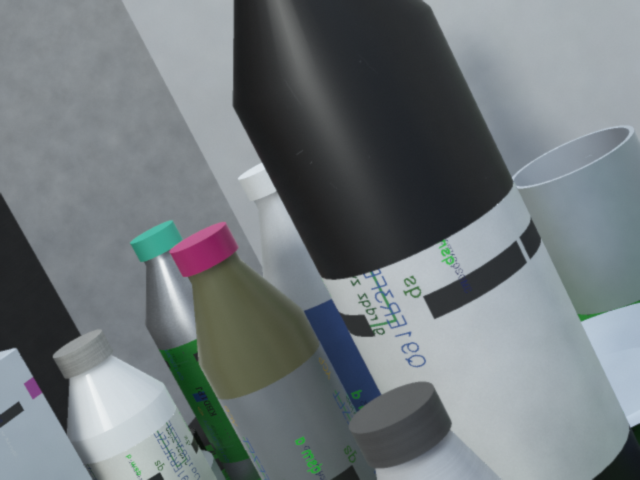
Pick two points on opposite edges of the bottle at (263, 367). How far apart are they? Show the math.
True span ~ 5.4 cm
Edges: (215, 393), (317, 339)
Apparent span = sqrt((317 - 215)**2 + (393 - 339)**2) = 115 px
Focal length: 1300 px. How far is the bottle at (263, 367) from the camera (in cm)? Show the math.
Distance = focal length * true span / apparent span = 1300 * 5.4 / 115 = 61.0 cm
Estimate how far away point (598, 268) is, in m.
0.78
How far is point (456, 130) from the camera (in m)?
0.49
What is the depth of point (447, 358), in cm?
50.0
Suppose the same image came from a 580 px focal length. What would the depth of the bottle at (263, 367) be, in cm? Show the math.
Distance = focal length * true span / apparent span = 580 * 5.4 / 115 = 27.2 cm
